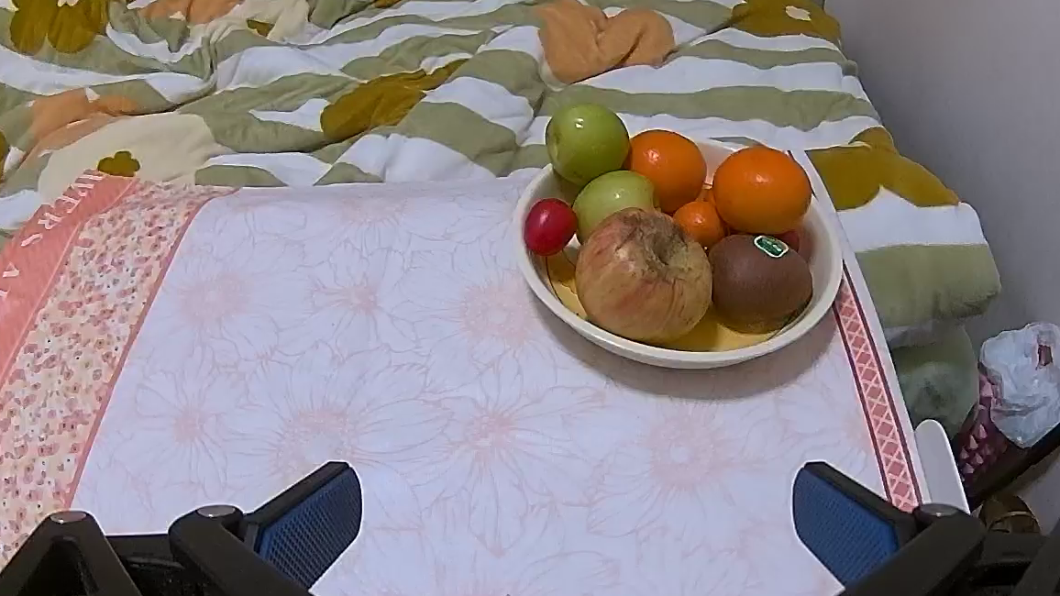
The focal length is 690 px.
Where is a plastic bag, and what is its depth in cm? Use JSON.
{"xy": [1032, 366], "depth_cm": 69.6}
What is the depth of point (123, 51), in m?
0.91
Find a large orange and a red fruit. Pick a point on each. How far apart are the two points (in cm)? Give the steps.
Large orange: at (763, 192), depth ≈ 37.9 cm
Red fruit: at (549, 229), depth ≈ 39.3 cm
Gap across the image ≈ 12.4 cm
Depth gap = 39.3 − 37.9 = 1.4 cm
Straight-line distance = √(gap across the image² + depth gap²) = √(12.4² + 1.4²) = 12.5 cm
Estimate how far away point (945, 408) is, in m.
0.67
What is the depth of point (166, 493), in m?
0.31
